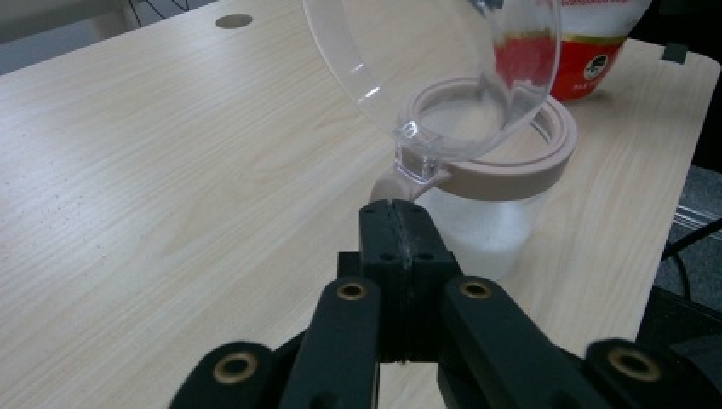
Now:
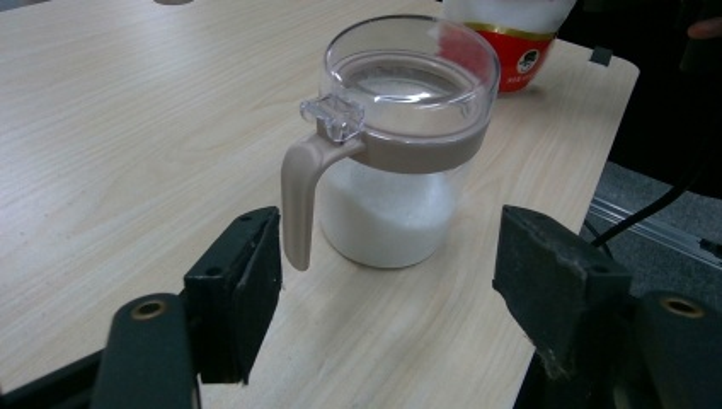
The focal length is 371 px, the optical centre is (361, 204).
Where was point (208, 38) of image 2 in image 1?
[269, 58]
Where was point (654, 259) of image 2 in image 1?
out of view
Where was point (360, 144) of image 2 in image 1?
[446, 174]
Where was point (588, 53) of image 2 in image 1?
[659, 51]
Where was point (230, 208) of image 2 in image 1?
[304, 228]
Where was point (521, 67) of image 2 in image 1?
[589, 73]
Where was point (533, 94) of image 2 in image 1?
[600, 99]
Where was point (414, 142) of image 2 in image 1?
[501, 171]
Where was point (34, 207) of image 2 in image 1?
[131, 228]
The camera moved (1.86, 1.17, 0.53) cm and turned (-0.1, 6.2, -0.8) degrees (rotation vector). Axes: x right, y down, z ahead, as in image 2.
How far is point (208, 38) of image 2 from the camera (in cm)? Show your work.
In image 1: (269, 58)
Lens distortion: small
Without the rotation = (269, 58) rotated by (0.1, -6.2, 0.8) degrees = (227, 51)
Shift in x = 227 − 208 = 19 px
Pixels from centre = 227 − 361 = -134 px
Depth = (focal length × move right − pixels from centre × move ahead) ÷ shift = (371 × 1.86 − (-134) × 0.53) ÷ 19 = (690.06 − (-71.02)) ÷ 19 = 761.08 ÷ 19 = 40.1 cm
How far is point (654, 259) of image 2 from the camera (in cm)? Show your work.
In image 1: out of view, so can't triangulate
Depth by eye ≈ 103.1 cm
